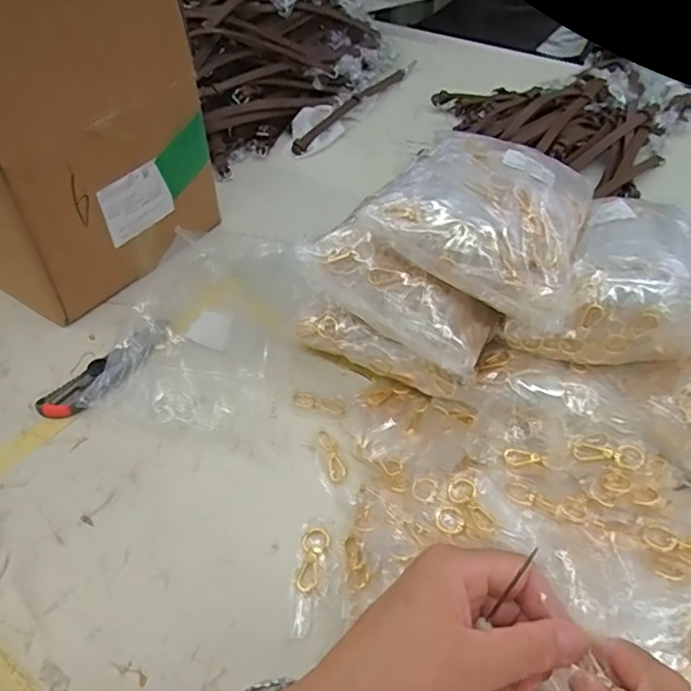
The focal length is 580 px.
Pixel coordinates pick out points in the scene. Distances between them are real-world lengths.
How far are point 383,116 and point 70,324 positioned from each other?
634 millimetres

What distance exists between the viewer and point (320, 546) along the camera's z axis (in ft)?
1.481

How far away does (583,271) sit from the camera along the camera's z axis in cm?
49.9

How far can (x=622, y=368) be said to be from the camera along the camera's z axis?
50.8 centimetres

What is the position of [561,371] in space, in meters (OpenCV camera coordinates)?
(0.193, 0.023, 0.516)

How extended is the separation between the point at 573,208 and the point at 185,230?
44.9 cm

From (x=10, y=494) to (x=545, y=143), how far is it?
0.803 metres

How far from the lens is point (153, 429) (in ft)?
1.756

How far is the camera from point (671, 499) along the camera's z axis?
0.431 m

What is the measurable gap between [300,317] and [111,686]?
1.132ft

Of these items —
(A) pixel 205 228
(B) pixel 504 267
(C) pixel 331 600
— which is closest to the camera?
(C) pixel 331 600

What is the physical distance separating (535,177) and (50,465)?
19.78 inches

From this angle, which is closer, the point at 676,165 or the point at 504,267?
the point at 504,267

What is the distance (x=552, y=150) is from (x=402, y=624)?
29.50 inches

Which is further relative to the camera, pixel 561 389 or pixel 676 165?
pixel 676 165

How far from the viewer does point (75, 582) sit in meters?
0.434

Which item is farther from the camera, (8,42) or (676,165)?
(676,165)

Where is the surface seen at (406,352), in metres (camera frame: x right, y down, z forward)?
(0.056, 0.006, 0.538)

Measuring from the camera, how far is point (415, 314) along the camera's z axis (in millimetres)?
500

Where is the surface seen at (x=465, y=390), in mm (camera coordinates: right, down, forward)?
(109, 41, 527)

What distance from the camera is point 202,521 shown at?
470mm

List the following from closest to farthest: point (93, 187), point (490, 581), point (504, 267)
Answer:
point (490, 581) → point (504, 267) → point (93, 187)

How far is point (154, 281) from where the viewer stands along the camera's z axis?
657mm
